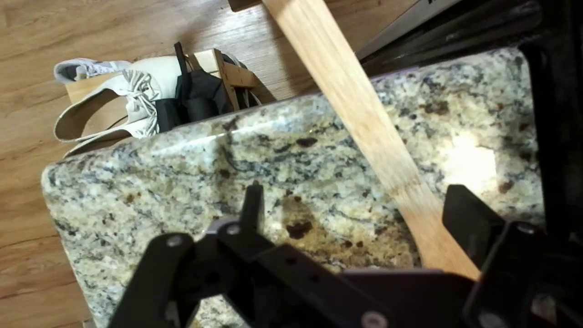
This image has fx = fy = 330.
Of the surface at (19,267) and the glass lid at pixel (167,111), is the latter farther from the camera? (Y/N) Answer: I can't spot any glass lid.
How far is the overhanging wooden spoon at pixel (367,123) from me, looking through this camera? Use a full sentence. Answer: From the lens, the overhanging wooden spoon at pixel (367,123) is about 16.8 cm away.
